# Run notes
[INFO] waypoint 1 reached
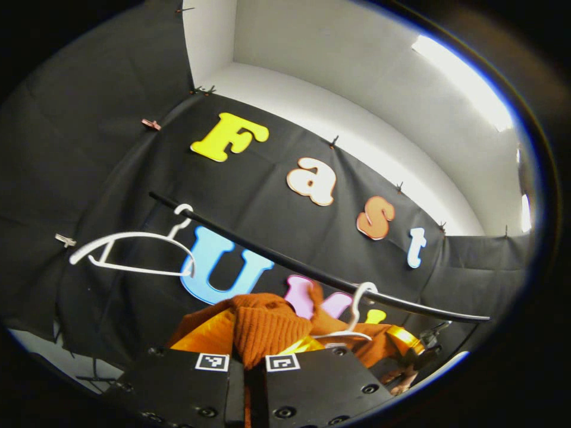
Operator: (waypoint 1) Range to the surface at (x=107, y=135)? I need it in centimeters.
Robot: 47.0cm
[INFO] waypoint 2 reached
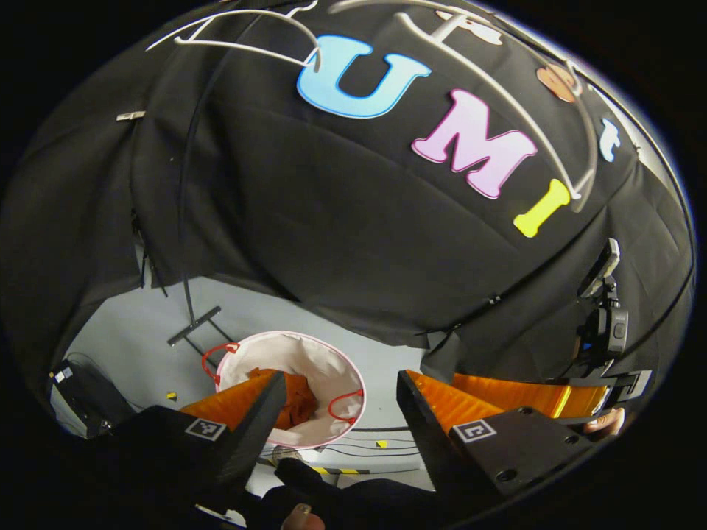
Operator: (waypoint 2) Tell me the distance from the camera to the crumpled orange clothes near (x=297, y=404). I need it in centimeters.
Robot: 66.9cm
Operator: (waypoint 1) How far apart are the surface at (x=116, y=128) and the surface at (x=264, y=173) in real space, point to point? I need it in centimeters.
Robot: 73.3cm
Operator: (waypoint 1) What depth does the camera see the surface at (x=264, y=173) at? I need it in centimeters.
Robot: 80.2cm
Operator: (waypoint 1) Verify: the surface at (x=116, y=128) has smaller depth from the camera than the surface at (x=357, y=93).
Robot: Yes
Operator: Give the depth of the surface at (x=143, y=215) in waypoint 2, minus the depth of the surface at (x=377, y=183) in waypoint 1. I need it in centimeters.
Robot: -31.2cm
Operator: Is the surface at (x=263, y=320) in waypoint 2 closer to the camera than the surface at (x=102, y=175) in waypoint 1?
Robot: No
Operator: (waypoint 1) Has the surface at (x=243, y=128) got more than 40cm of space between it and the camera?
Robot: Yes
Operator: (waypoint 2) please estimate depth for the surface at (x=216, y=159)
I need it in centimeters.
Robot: 62.6cm
